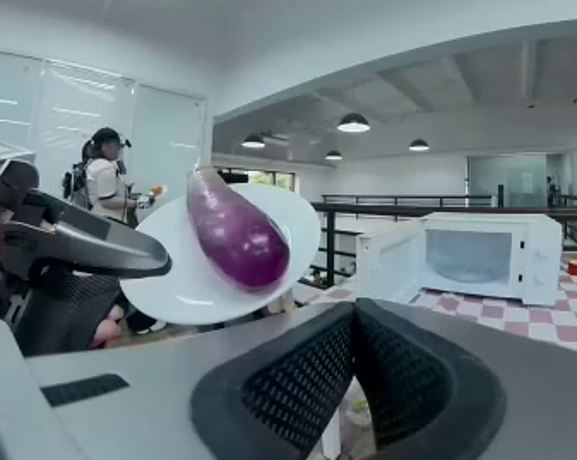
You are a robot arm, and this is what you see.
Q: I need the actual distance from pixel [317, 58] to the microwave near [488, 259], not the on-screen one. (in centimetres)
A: It comes to 227 centimetres.
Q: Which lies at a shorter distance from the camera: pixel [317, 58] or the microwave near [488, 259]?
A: The nearer one is the microwave near [488, 259].
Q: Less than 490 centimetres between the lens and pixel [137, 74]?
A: yep
